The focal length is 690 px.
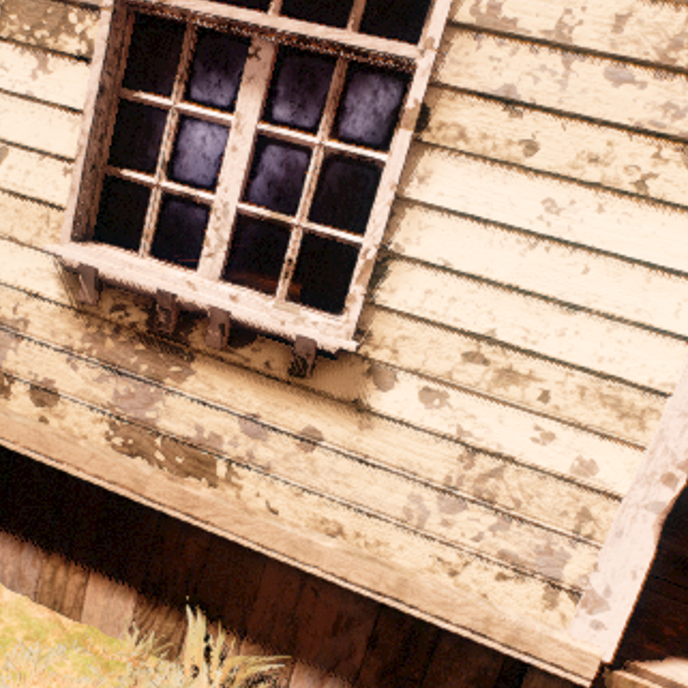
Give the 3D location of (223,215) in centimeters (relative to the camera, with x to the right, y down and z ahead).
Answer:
(-52, -55, 294)

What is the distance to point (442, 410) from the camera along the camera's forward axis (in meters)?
2.79

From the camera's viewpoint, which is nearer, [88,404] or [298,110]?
[88,404]

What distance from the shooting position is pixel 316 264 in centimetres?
300

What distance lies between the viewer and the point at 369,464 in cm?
289

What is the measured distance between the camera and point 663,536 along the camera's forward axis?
172 inches

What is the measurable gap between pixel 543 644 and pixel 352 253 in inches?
69.0

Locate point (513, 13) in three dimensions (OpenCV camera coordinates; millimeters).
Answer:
(598, -1178, 2556)

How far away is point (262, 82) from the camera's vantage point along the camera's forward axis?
2830mm

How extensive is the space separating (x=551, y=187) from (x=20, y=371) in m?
2.51

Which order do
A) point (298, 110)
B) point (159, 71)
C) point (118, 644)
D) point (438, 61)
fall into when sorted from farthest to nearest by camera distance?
point (298, 110), point (118, 644), point (159, 71), point (438, 61)

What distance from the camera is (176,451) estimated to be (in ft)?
10.2

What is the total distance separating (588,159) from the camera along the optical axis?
2.56 meters

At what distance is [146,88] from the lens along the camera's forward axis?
122 inches

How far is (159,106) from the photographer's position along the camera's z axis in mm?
2960

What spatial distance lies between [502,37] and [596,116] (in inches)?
17.6

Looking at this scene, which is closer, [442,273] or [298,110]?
[442,273]

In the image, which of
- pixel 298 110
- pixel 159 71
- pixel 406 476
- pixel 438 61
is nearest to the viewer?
pixel 438 61

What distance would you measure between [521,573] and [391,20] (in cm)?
229

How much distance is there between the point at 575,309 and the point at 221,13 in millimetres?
1800

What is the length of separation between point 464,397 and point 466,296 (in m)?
0.40

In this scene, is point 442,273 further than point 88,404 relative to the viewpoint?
No

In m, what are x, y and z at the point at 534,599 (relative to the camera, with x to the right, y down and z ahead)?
(0.77, 1.04, 2.80)
